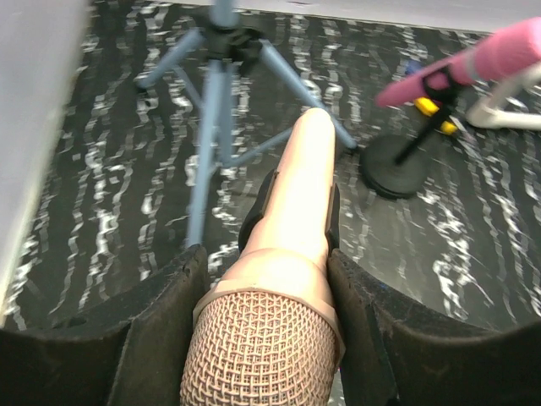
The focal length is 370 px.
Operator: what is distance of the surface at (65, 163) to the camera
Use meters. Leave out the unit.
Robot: 0.528
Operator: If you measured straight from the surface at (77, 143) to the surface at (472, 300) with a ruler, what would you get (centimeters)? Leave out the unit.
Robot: 61.7
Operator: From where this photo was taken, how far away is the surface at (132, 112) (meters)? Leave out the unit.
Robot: 0.576
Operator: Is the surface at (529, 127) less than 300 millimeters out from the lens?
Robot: No.
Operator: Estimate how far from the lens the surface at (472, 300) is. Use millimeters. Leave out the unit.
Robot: 506
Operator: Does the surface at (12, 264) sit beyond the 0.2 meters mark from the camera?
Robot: Yes.
